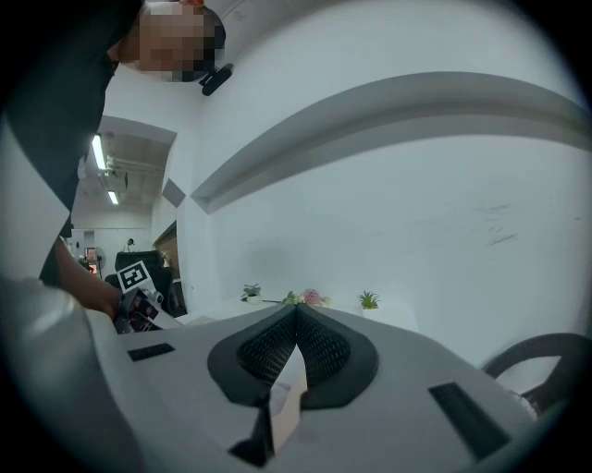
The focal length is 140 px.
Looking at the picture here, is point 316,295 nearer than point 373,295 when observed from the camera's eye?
No

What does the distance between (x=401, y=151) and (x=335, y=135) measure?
0.267 meters

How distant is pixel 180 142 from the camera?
862 millimetres

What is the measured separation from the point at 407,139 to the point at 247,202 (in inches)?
31.74

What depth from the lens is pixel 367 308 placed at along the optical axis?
15.06 inches

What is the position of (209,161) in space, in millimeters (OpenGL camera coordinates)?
(-567, 481, -756)

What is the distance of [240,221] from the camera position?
0.811 meters

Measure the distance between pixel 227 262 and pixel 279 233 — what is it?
526 millimetres

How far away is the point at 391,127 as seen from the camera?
0.375 meters

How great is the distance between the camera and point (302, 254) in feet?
1.909

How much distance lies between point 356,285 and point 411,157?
0.480 meters

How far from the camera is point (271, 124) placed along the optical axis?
0.465 meters

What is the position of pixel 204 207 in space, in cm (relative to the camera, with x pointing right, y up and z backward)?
(-78.4, 24.0, -105.3)

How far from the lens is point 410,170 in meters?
0.360

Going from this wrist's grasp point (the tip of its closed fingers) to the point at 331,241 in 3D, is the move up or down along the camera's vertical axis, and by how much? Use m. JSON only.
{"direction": "up", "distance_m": 0.031}

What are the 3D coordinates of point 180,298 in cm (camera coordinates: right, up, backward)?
(-220.5, -120.0, -206.9)

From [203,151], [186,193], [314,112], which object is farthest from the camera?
[186,193]

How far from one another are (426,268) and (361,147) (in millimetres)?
473

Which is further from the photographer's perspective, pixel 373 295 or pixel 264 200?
pixel 264 200

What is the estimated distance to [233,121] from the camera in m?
0.625

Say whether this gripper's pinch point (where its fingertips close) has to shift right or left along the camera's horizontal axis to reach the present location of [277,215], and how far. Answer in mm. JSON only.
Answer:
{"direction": "left", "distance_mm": 84}

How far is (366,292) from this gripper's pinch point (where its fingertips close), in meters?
0.442

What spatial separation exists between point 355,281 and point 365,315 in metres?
0.126

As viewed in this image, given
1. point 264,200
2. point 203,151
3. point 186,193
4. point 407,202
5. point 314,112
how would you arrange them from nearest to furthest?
1. point 407,202
2. point 314,112
3. point 264,200
4. point 203,151
5. point 186,193

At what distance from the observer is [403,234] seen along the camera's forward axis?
15.02 inches

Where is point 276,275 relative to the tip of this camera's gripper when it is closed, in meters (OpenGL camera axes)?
(-0.097, -0.143, -0.558)

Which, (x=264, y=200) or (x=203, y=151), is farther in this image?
(x=203, y=151)
